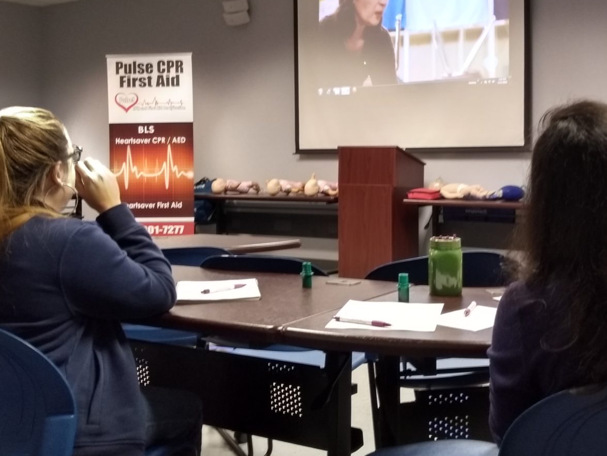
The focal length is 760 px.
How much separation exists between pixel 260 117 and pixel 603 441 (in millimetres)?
6577

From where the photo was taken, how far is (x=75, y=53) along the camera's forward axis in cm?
879

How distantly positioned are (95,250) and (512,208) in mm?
4246

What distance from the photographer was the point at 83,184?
178 centimetres

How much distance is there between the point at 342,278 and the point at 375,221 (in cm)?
333

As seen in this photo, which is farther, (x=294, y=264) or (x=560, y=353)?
(x=294, y=264)

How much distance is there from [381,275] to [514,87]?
3834 mm

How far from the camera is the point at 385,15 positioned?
6.28 m

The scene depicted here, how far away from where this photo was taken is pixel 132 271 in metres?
1.58

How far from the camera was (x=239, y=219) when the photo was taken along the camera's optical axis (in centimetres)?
739

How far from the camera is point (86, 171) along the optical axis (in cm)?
176

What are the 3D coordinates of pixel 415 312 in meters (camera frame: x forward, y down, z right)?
(1.69, 0.19, 0.25)

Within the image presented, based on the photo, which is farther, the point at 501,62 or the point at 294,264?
the point at 501,62

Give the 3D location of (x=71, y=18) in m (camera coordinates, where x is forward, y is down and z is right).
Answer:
(8.79, -2.39, -2.64)

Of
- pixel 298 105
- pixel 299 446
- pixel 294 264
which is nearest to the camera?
pixel 294 264

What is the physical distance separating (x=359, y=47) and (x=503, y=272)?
5401mm

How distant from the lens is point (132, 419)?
1619 millimetres

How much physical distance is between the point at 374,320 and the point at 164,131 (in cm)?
521

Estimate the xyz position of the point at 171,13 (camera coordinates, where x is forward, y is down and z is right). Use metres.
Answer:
(7.89, -2.22, -1.36)

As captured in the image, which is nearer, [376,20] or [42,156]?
[42,156]

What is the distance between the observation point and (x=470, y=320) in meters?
1.59

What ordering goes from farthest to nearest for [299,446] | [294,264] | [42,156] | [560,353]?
[299,446] → [294,264] → [42,156] → [560,353]

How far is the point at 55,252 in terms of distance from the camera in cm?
153
